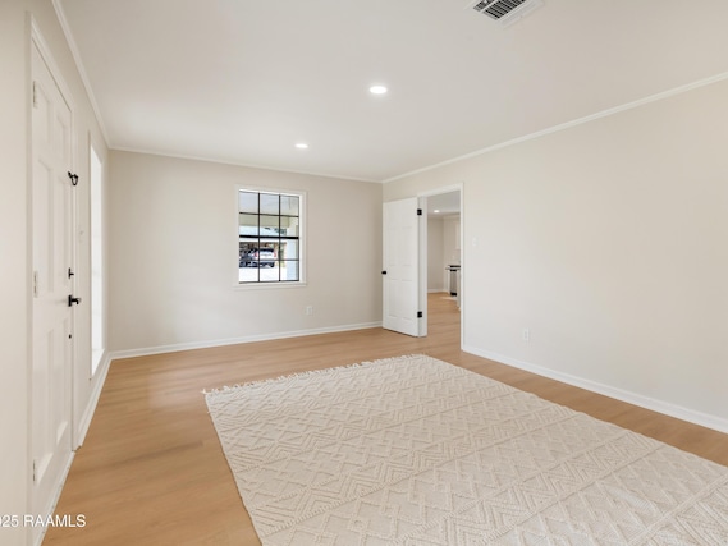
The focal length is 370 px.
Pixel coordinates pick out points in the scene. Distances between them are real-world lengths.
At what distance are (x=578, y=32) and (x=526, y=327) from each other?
282cm

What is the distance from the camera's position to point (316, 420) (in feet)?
9.44

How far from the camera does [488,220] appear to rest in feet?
14.6

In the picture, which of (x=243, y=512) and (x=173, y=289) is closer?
(x=243, y=512)

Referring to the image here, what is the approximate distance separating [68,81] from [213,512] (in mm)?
2592

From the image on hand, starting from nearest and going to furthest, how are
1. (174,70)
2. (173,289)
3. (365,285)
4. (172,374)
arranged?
(174,70), (172,374), (173,289), (365,285)

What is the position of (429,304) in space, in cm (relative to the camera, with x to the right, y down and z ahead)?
(161, 78, 908)

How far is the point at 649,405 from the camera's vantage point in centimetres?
297

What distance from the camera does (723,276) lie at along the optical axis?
101 inches

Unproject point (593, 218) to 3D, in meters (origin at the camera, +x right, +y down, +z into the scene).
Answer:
(2.13, -0.51, 3.37)

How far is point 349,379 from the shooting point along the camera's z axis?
3.79 metres

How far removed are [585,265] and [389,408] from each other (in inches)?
88.7

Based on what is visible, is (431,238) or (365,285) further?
(431,238)

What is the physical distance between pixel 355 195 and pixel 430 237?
20.2 feet

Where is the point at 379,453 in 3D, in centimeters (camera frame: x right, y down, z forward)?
(10, 114, 236)

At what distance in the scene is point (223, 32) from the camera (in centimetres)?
222

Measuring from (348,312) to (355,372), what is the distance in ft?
7.67

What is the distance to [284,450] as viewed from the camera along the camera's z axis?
2443 millimetres

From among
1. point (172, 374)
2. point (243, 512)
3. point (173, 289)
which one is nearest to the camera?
point (243, 512)

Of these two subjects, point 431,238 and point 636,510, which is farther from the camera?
point 431,238

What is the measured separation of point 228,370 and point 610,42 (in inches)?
170

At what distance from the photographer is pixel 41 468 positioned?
1.81 metres

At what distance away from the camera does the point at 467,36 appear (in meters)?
2.18
